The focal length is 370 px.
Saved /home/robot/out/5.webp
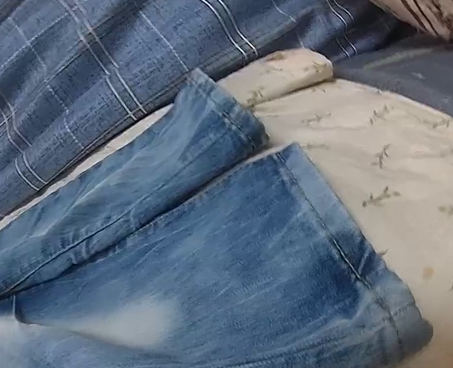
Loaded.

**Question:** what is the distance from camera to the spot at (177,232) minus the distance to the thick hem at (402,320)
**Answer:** 4.2 inches.

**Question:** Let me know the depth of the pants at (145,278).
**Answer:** 8.3 inches.

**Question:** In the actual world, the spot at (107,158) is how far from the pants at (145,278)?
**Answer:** 8.4 inches.

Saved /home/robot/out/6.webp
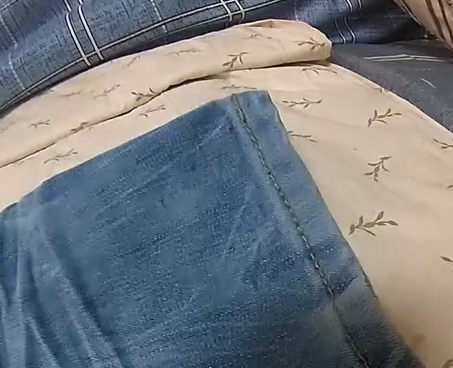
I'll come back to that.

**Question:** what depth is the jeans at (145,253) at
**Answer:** 5.7 inches.

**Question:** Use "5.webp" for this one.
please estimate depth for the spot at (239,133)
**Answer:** 10.1 inches.

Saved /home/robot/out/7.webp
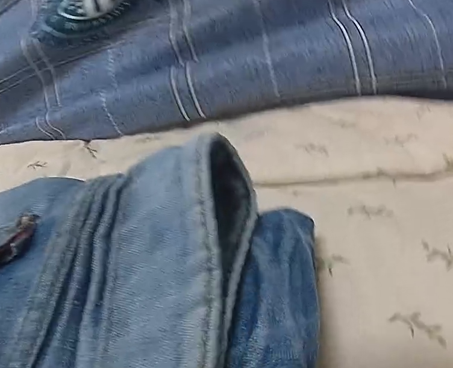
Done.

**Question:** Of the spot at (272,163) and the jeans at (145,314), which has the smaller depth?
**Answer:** The jeans at (145,314).

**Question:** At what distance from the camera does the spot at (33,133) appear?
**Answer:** 14.9 inches.

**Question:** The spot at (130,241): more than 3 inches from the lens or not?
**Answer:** Yes.

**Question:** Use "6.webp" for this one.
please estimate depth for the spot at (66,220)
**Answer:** 6.1 inches.

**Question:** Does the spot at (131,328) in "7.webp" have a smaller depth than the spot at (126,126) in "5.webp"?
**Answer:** Yes.

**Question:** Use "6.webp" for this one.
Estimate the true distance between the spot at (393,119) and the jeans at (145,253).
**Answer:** 7.1 inches.

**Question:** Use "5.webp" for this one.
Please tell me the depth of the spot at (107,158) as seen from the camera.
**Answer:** 15.3 inches.

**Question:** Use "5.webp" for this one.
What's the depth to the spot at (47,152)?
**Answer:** 16.6 inches.

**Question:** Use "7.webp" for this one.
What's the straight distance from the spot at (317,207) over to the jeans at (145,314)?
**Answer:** 5.3 inches.

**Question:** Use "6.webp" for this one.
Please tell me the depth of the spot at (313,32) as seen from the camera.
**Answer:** 11.8 inches.

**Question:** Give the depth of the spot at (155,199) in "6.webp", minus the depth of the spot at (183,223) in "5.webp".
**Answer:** -3.0 inches.

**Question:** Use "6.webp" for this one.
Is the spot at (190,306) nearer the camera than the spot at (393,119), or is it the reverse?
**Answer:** The spot at (190,306).

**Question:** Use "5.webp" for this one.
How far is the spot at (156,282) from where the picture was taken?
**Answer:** 8.0 inches.

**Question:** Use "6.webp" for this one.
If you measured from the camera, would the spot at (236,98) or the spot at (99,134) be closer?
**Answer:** The spot at (236,98).

